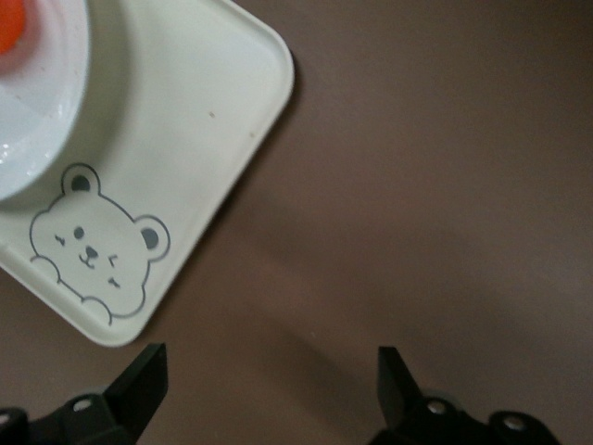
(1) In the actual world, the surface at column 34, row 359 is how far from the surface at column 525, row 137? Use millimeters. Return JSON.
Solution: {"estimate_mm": 407}
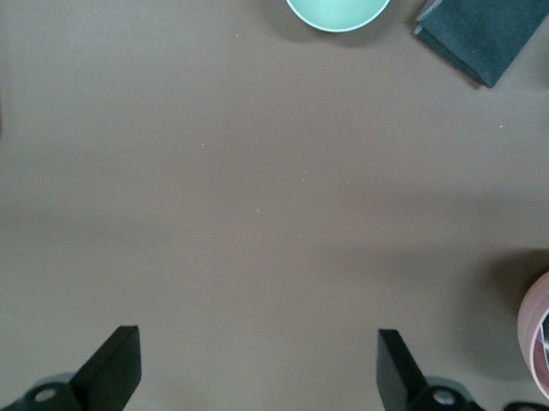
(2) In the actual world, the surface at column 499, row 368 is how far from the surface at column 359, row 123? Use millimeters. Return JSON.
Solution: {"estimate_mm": 393}
